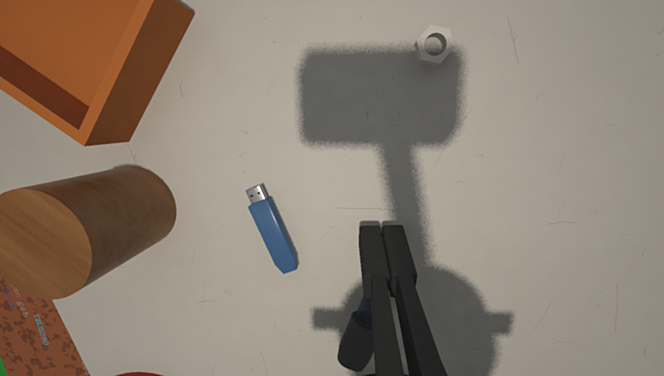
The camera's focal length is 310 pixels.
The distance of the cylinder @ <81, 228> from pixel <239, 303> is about 83 millimeters.
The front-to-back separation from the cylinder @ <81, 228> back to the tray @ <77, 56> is 35 millimeters.
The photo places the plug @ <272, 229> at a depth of 145 millimeters.
